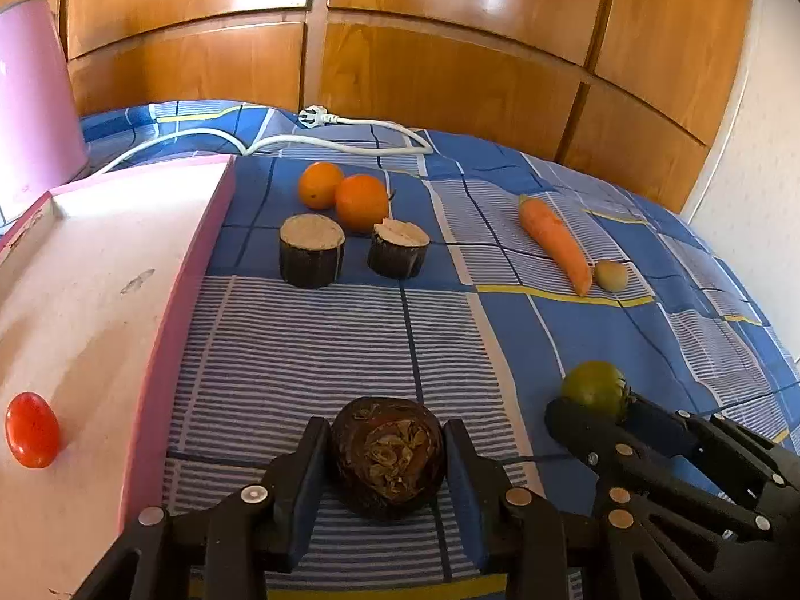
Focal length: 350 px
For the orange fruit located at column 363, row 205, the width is 33 mm.
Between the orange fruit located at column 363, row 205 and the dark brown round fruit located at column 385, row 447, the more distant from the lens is the orange fruit.
